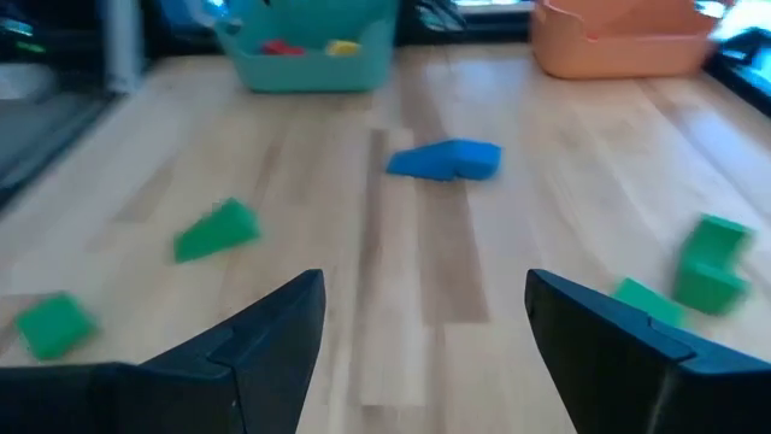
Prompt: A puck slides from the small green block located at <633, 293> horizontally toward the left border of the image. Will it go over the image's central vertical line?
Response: yes

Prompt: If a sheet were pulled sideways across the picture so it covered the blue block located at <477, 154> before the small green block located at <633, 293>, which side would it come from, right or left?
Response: left

